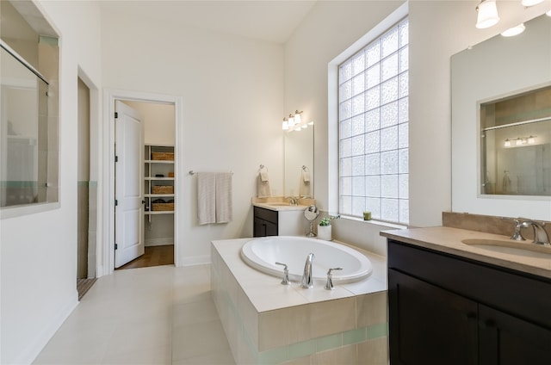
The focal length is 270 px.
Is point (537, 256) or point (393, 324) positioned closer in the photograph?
point (537, 256)

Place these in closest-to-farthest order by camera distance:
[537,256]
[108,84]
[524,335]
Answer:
[524,335], [537,256], [108,84]

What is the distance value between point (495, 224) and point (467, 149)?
17.7 inches

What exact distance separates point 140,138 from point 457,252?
163 inches

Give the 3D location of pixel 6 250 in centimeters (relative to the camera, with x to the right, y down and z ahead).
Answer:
(-148, 37, 148)

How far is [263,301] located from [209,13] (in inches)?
138

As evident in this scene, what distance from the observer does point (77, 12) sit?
101 inches

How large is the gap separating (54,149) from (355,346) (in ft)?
8.26

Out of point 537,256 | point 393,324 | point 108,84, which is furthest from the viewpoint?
point 108,84

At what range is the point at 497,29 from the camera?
1.45m

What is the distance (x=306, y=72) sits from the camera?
3.51 meters

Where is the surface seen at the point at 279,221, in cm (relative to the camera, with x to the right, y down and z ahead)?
(5, 46, 316)

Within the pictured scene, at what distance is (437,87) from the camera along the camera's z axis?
1790mm

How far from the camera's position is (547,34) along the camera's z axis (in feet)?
4.02

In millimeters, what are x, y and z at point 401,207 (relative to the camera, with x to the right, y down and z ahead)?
(1067, 215, 2273)

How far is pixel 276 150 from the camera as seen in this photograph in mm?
4176

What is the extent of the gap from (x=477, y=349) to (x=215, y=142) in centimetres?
346

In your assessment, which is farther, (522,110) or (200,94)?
(200,94)

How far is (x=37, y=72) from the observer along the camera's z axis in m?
1.95

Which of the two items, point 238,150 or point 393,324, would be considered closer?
point 393,324

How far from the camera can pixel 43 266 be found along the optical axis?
1.87 metres

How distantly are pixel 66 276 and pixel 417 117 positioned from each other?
3079mm

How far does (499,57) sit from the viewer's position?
1430mm
